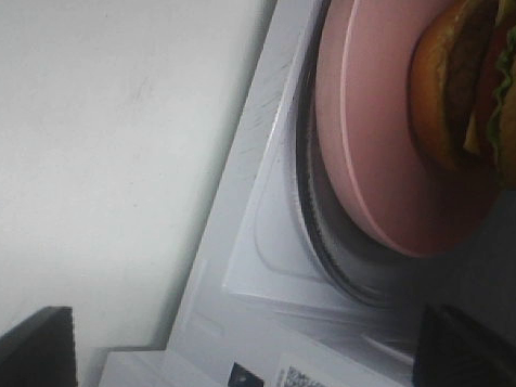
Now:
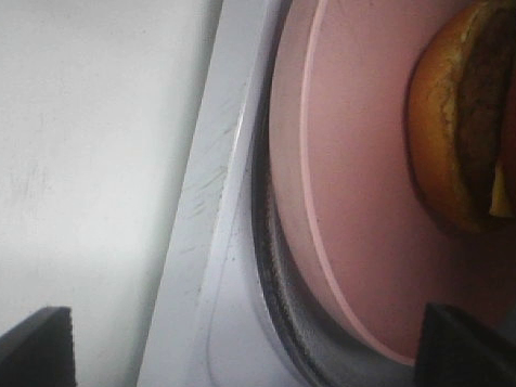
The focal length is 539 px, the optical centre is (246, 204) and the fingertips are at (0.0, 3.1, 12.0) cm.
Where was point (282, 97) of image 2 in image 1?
[330, 44]
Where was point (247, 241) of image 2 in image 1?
[290, 149]
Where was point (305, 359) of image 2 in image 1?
[323, 248]
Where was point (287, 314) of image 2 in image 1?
[311, 209]
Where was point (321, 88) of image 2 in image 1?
[356, 44]
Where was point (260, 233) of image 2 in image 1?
[300, 144]
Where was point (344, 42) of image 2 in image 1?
[372, 13]
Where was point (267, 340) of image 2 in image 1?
[294, 227]
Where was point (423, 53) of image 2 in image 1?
[427, 27]
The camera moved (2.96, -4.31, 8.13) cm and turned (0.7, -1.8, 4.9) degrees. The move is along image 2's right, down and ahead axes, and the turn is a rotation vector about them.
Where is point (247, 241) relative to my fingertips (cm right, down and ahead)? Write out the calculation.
In image 1: (290, 149)
Lens distortion: small
Without the rotation = (290, 149) rotated by (-0.7, 1.8, -4.9) degrees = (302, 151)
Disparity in y = 151 - 241 = -90 px
Pixels from centre = 151 - 204 = -53 px
Depth = (focal length × move down - pixels from centre × move ahead) / disparity = (539 × (-4.31) - (-53) × 8.13) / (-90) = (-2323.09 - (-430.89)) / (-90) = -1892.2 / (-90) = 21.0 cm
Right of the camera = (x - centre x) × depth / focal length = (247 - 246) × 21.0 / 539 = 0.0 cm
Down from the camera = (y - centre y) × depth / focal length = (241 - 204) × 21.0 / 539 = 1.4 cm
From the fingertips = (right, down, depth) - fingertips = (0.0, 1.4, 21.0) - (0.0, 3.1, 12.0) = (0.0, -1.7, 9.0) cm
Between the fingers? no
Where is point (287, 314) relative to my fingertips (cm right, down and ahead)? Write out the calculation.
In image 1: (311, 209)
Lens distortion: small
Without the rotation = (311, 209) rotated by (-0.7, 1.8, -4.9) degrees = (329, 209)
Disparity in y = 209 - 314 = -105 px
Pixels from centre = 209 - 204 = 5 px
Depth = (focal length × move down - pixels from centre × move ahead) / disparity = (539 × (-4.31) - 5 × 8.13) / (-105) = (-2323.09 - 40.65) / (-105) = -2363.74 / (-105) = 22.5 cm
Right of the camera = (x - centre x) × depth / focal length = (287 - 246) × 22.5 / 539 = 1.7 cm
Down from the camera = (y - centre y) × depth / focal length = (314 - 204) × 22.5 / 539 = 4.6 cm
From the fingertips = (right, down, depth) - fingertips = (1.7, 4.6, 22.5) - (0.0, 3.1, 12.0) = (1.7, 1.5, 10.5) cm
Between the fingers? no
